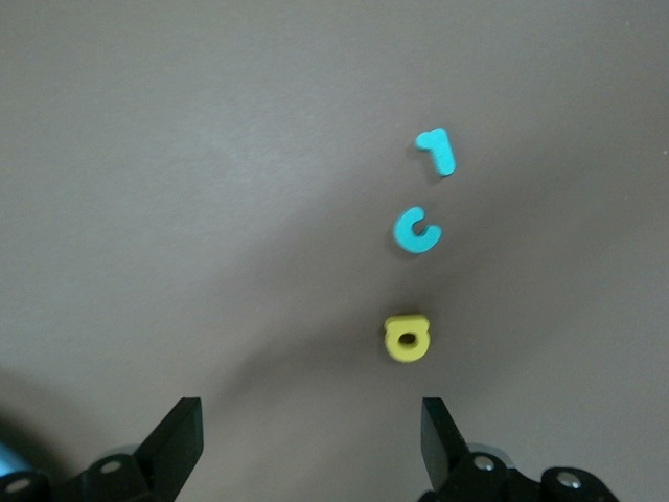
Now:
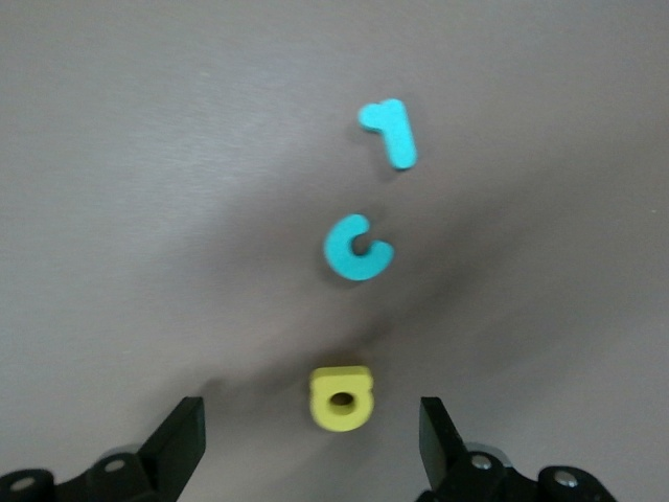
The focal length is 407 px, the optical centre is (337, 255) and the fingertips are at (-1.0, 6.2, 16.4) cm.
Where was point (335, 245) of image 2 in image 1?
[401, 228]
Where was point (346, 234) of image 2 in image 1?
[409, 221]
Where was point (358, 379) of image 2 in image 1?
[418, 323]
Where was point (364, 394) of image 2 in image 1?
[423, 334]
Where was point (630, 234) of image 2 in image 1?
[611, 215]
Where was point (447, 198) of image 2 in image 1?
[478, 193]
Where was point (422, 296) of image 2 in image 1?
[463, 263]
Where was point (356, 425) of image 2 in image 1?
[419, 356]
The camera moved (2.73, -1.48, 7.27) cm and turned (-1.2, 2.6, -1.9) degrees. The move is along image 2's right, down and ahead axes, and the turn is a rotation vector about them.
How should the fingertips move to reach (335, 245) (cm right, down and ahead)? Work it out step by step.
Same point in image 1: (401, 228)
Lens distortion: small
With the camera's turn undone = (401, 228) rotated by (1.2, -2.6, 1.9) degrees = (383, 221)
Shift in x = 383 - 335 = 48 px
Pixels from centre = 383 - 337 = 46 px
Depth = (focal length × move right - pixels from centre × move ahead) / shift = (407 × 2.73 - 46 × 7.27) / 48 = (1111.11 - 334.42) / 48 = 776.69 / 48 = 16.2 cm
Right of the camera = (x - centre x) × depth / focal length = (335 - 337) × 16.2 / 407 = -0.1 cm
Down from the camera = (y - centre y) × depth / focal length = (245 - 255) × 16.2 / 407 = -0.4 cm
Offset = (right, down, depth) - fingertips = (-0.1, -0.4, 16.2) - (-1.0, 6.2, 16.4) = (0.9, -6.6, -0.2) cm
Between the fingers? no
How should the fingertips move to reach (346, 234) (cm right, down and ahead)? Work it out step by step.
Same point in image 1: (409, 221)
Lens distortion: small
With the camera's turn undone = (409, 221) rotated by (1.2, -2.6, 1.9) degrees = (391, 215)
Shift in x = 391 - 346 = 45 px
Pixels from centre = 391 - 337 = 54 px
Depth = (focal length × move right - pixels from centre × move ahead) / shift = (407 × 2.73 - 54 × 7.27) / 45 = (1111.11 - 392.58) / 45 = 718.53 / 45 = 16.0 cm
Right of the camera = (x - centre x) × depth / focal length = (346 - 337) × 16.0 / 407 = 0.4 cm
Down from the camera = (y - centre y) × depth / focal length = (234 - 255) × 16.0 / 407 = -0.8 cm
Offset = (right, down, depth) - fingertips = (0.4, -0.8, 16.0) - (-1.0, 6.2, 16.4) = (1.4, -7.0, -0.4) cm
Between the fingers? no
